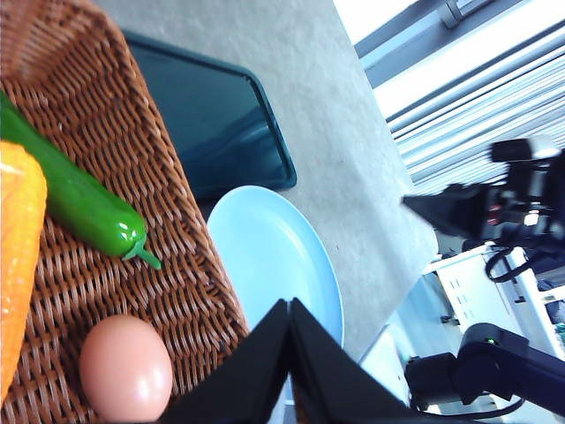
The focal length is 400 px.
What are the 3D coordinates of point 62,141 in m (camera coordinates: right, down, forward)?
(-0.153, -0.046, 0.267)

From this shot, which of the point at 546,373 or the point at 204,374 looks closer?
the point at 204,374

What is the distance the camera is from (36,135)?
0.227 m

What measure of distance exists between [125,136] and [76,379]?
0.487 feet

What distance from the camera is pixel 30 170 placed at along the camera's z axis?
0.195m

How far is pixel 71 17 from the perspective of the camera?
254 millimetres

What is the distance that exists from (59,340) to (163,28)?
325mm

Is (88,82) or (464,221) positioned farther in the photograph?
(464,221)

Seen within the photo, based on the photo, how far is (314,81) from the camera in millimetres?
716

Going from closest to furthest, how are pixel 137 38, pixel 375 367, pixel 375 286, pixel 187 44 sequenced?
1. pixel 137 38
2. pixel 187 44
3. pixel 375 367
4. pixel 375 286

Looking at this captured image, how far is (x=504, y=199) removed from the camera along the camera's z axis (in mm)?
382

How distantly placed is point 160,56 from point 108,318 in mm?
267

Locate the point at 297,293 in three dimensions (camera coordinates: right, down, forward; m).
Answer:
(0.003, 0.089, 0.432)

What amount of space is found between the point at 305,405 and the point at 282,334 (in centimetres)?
1.9

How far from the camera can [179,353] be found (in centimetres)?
26.0

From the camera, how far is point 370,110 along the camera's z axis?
948 mm

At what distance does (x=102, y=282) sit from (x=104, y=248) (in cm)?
3.0

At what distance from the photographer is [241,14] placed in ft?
1.908

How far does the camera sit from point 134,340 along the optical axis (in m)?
0.216

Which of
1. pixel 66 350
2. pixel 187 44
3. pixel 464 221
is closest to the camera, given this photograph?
pixel 66 350

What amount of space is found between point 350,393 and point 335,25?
40.99 inches

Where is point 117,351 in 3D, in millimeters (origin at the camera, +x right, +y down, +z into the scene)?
(-91, 72, 208)

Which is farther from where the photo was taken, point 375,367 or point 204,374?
point 375,367
